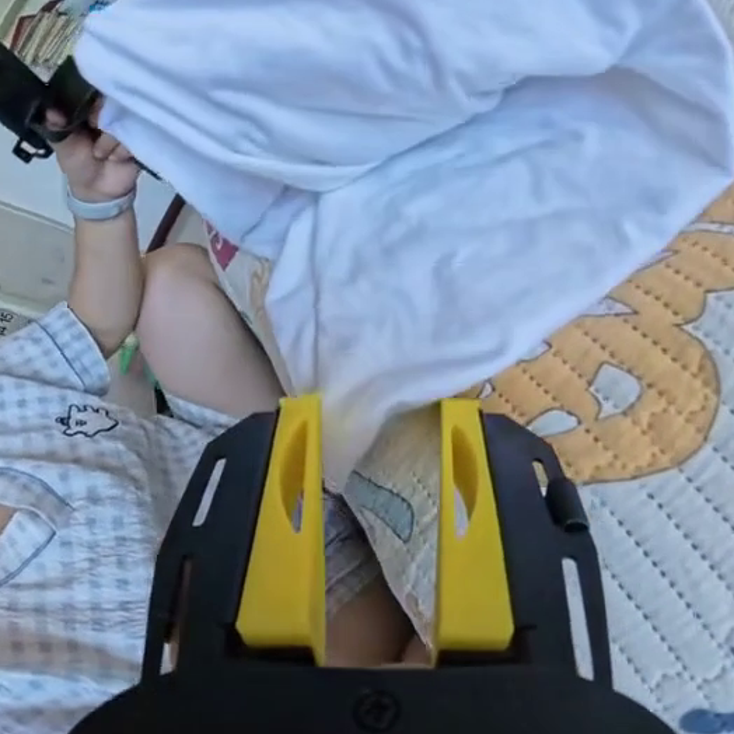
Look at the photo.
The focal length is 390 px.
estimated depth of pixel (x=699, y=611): 0.078 metres
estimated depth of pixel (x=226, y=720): 0.037 metres
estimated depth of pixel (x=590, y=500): 0.113 metres
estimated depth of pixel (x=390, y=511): 0.173 metres
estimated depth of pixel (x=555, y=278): 0.140 metres
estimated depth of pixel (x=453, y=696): 0.041 metres
